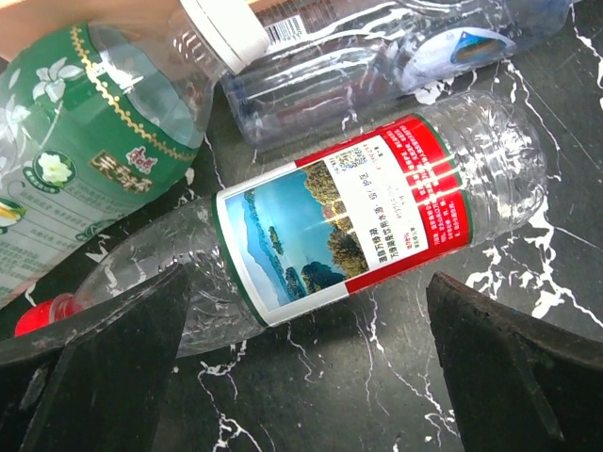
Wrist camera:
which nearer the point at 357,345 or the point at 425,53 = The point at 425,53
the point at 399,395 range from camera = 8.3 inches
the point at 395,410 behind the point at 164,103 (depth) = 3.1 inches
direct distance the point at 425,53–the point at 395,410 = 6.9 inches
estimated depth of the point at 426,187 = 5.9 inches
